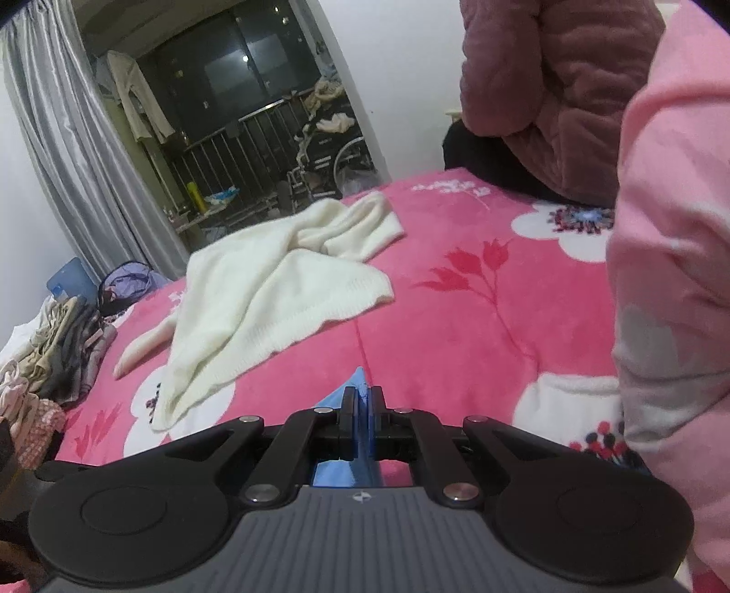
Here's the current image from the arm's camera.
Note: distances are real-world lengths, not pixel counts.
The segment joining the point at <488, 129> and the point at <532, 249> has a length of 0.237 m.
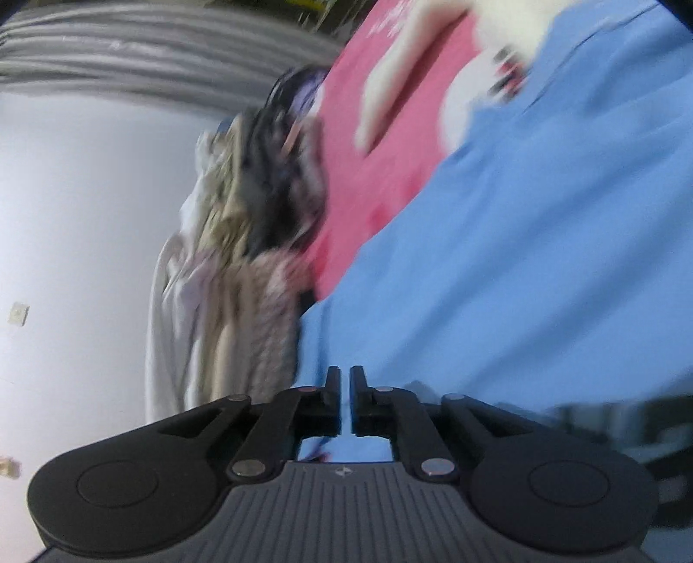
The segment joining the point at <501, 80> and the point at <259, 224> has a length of 0.307 m.
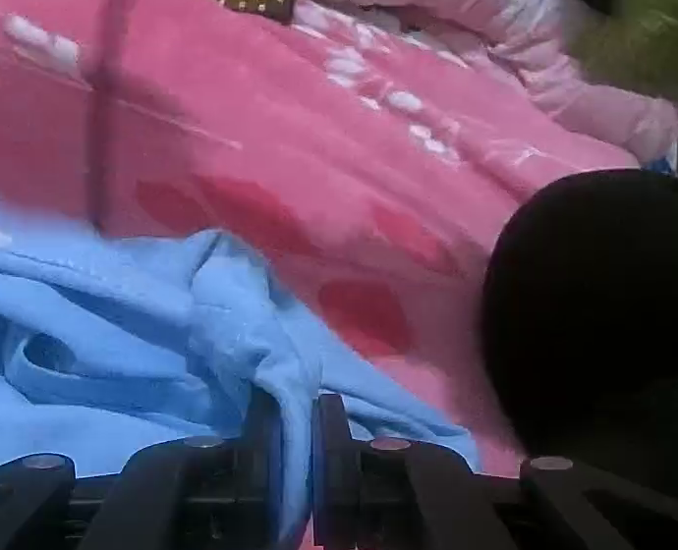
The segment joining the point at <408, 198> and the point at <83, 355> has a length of 0.237 m.
